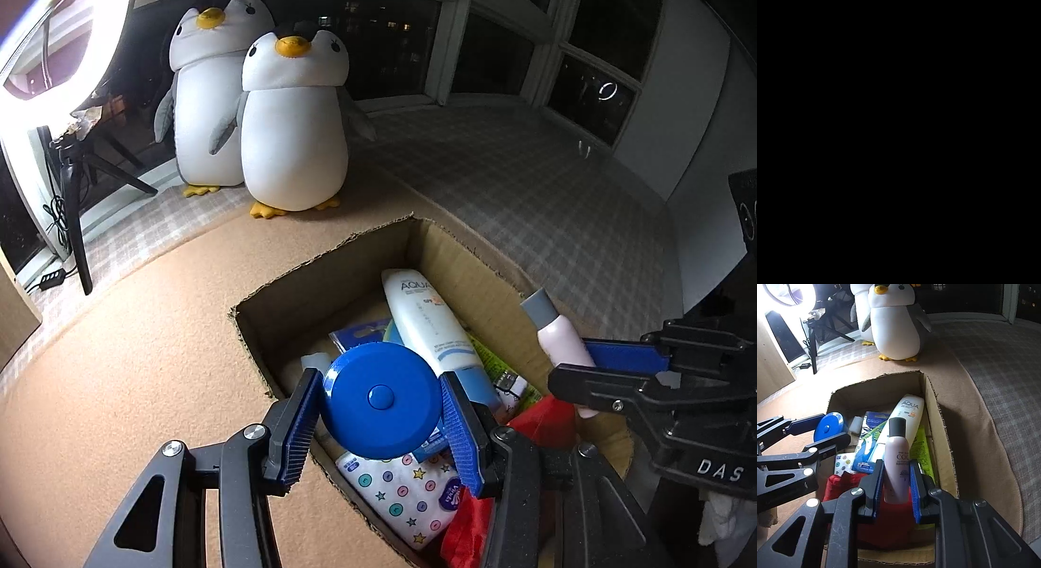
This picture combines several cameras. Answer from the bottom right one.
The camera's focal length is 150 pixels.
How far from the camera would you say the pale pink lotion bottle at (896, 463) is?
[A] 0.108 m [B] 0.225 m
[A] 0.108 m
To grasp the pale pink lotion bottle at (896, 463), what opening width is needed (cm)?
2.0 cm
